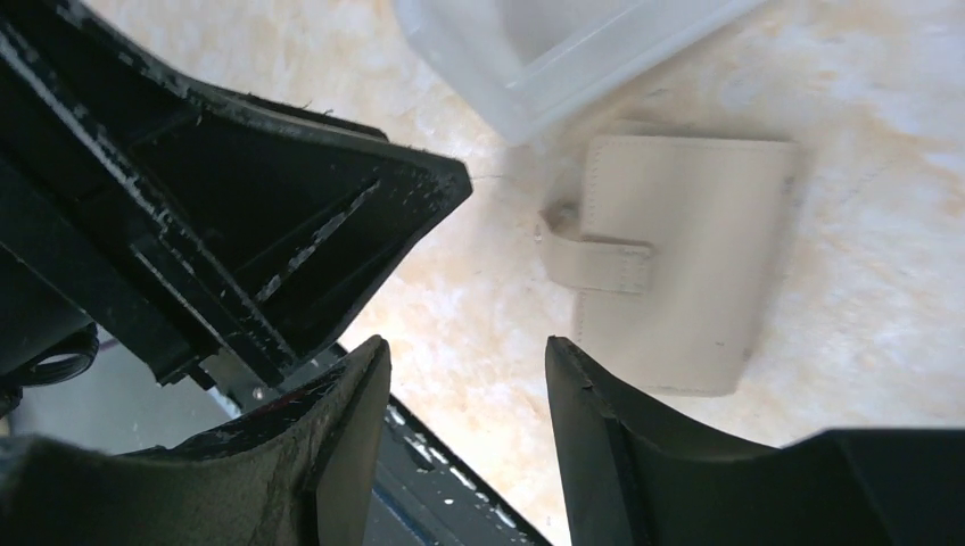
the tan card holder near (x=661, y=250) forward offset from fingertips along the tool axis	5.1 cm.
the tan card holder sideways distance from gripper	7.4 cm to the right.
